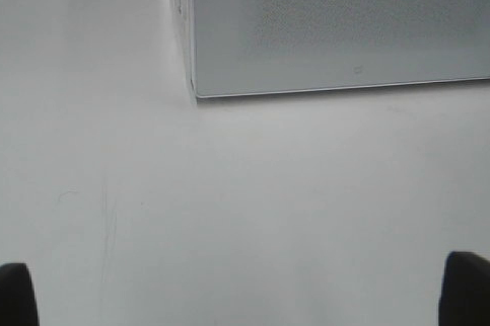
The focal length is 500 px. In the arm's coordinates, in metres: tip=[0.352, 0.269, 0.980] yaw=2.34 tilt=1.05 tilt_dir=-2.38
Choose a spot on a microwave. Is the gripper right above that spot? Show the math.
Microwave: pixel (277, 21)
Where the gripper would land: below the picture
Error right in the picture ≈ 0.037 m
Error up in the picture ≈ 0.347 m
Picture right, in the arm's axes = (cos(yaw), sin(yaw)) = (cos(2.34), sin(2.34)) = (-0.696, 0.718)
Picture up, in the arm's axes = (-sin(yaw), cos(yaw)) = (-0.718, -0.696)
Move = error right × picture right + error up × picture up = 0.037 × (-0.696, 0.718) + 0.347 × (-0.718, -0.696) = (-0.275, -0.215) m
New position = tip + move = (0.352, 0.269) + (-0.275, -0.215) = (0.077, 0.054) m
Length of the move = √((-0.275)² + (-0.215)²) = 0.349 m
Lined up (within 0.02 m)? 0.349 ≥ 0.02, so no
